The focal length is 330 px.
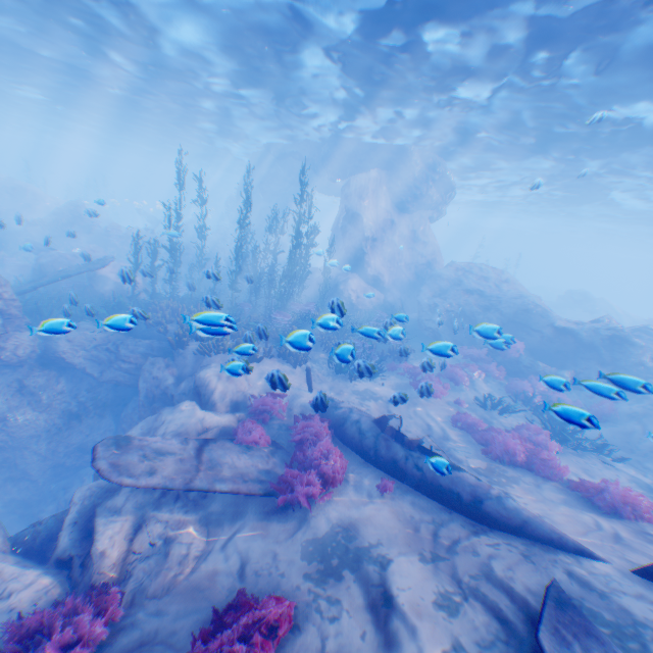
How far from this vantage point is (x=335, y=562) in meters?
5.41

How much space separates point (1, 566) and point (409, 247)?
81.7ft

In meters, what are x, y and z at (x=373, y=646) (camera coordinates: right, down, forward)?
(0.58, 3.93, 4.02)

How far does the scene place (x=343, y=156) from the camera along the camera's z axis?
2606cm

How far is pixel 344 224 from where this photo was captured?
23.0 meters

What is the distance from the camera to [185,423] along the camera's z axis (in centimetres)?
898

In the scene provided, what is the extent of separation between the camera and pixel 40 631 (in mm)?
4562

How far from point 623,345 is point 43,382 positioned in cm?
2543

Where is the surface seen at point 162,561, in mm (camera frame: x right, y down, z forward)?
(-2917, 4190, 5816)

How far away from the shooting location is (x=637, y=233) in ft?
138

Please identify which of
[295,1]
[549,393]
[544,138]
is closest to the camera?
[295,1]

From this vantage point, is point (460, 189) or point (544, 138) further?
point (460, 189)

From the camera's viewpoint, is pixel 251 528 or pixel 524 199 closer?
pixel 251 528

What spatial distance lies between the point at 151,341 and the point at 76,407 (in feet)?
12.3

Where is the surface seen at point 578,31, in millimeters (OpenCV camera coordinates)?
(7511, -8821, 9750)

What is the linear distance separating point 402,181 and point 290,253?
12875 millimetres

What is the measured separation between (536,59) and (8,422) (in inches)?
886

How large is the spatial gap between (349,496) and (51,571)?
5655mm

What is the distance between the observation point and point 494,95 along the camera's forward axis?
14.4 meters

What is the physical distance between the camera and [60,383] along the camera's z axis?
504 inches

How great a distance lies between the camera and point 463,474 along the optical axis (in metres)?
7.11

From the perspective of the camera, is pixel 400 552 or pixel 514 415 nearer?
pixel 400 552

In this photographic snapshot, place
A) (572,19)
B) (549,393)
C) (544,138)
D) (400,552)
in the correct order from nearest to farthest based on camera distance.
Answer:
(400,552), (572,19), (549,393), (544,138)
